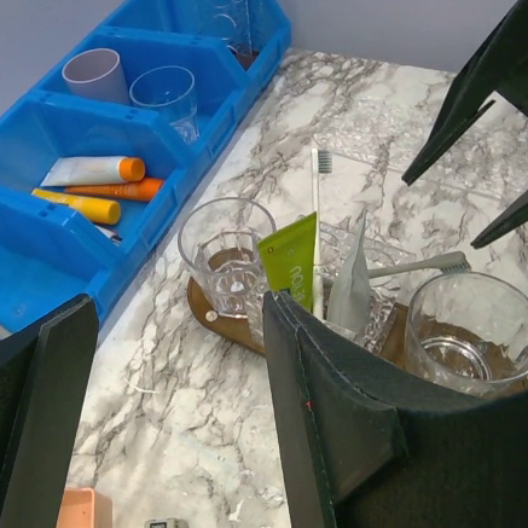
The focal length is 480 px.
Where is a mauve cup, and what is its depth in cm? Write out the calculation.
Pixel: (93, 75)
Edge pixels: (69, 87), (123, 73)
Span in the image = √((123 - 69)² + (87 - 73)²) = 56 px
Real span ≈ 7.2 cm
Distance = focal length · real span / span in the image = 480 · 7.2 / 56 = 61.7 cm
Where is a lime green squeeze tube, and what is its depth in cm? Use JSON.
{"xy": [286, 250], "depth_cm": 32.4}
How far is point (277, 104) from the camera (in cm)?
67.3
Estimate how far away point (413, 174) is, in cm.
28.0
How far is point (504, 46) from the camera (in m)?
0.23
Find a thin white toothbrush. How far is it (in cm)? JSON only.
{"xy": [453, 262], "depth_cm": 32.4}
